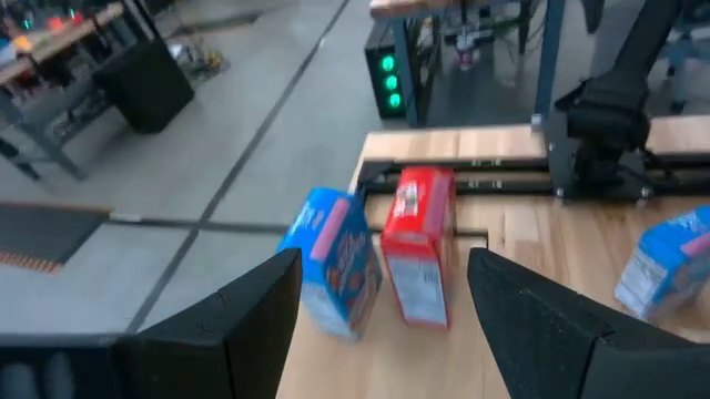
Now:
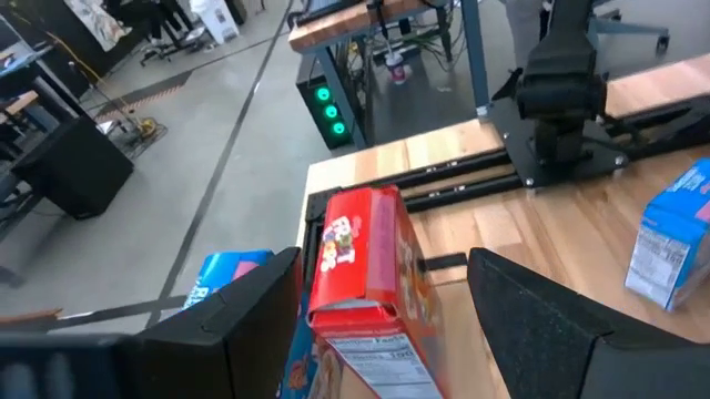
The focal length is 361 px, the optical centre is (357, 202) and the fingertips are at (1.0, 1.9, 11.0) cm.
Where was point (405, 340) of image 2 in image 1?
[437, 270]
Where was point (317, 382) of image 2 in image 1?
[363, 291]
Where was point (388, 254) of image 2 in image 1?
[438, 218]
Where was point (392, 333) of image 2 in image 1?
[430, 262]
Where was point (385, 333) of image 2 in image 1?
[426, 261]
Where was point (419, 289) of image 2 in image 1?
[452, 245]
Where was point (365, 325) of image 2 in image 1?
[414, 253]
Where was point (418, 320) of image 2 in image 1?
[446, 266]
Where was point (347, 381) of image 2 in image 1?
[381, 296]
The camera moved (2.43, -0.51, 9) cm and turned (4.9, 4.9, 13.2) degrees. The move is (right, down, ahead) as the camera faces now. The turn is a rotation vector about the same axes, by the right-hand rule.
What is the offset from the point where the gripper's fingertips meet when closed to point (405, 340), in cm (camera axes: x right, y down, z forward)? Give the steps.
In image 1: (437, 270)
Lens distortion: small
With the camera's turn undone = (437, 270) rotated by (-4.9, -4.9, -13.2) degrees = (423, 284)
Disparity in y = 284 - 340 = -56 px
Pixels from centre = 284 - 202 = 82 px
Depth = (focal length * move down - pixels from centre * move ahead) / disparity = (361 * (-0.51) - 82 * 9) / (-56) = (-184.11 - 738) / (-56) = -922.11 / (-56) = 16.5 cm
Right of the camera = (x - centre x) * depth / focal length = (405 - 357) * 16.5 / 361 = 2.2 cm
Down from the camera = (y - centre y) * depth / focal length = (340 - 202) * 16.5 / 361 = 6.3 cm
Offset = (right, down, depth) - fingertips = (2.2, 6.3, 16.5) - (1.0, 1.9, 11.0) = (1.2, 4.4, 5.5) cm
Between the fingers? no
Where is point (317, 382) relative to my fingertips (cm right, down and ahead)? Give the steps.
In image 1: (363, 291)
Lens distortion: small
With the camera's turn undone = (363, 291) rotated by (-4.9, -4.9, -13.2) degrees = (356, 324)
Disparity in y = 324 - 382 = -58 px
Pixels from centre = 324 - 202 = 122 px
Depth = (focal length * move down - pixels from centre * move ahead) / disparity = (361 * (-0.51) - 122 * 9) / (-58) = (-184.11 - 1098) / (-58) = -1282.11 / (-58) = 22.1 cm
Right of the camera: about -2.4 cm
Down from the camera: about 11.2 cm
Offset = (right, down, depth) - fingertips = (-2.4, 11.2, 22.1) - (1.0, 1.9, 11.0) = (-3.4, 9.3, 11.1) cm
Between the fingers? no
